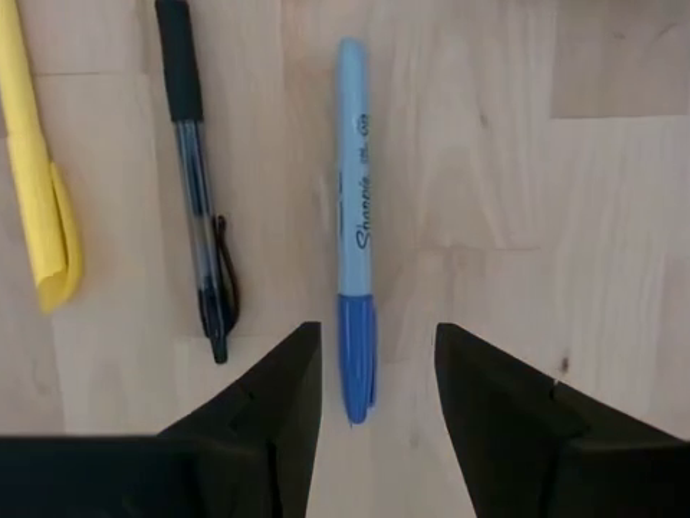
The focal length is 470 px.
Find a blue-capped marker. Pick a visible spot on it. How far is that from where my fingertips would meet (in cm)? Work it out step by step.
Where the fingertips would meet: pixel (376, 340), depth ≈ 10.9 cm
Blue-capped marker: pixel (355, 294), depth ≈ 16.6 cm
Ahead = object depth − fingertip depth = 16.6 − 10.9 = 5.7 cm
Right of the fingertips ≈ -0.2 cm
Down from the fingertips ≈ -0.7 cm
Distance = √(ahead² + right² + down²) = √(5.7² + (-0.2)² + (-0.7)²) = 5.7 cm
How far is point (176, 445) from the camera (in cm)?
3.4
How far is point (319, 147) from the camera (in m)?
0.166
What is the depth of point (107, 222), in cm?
17.4
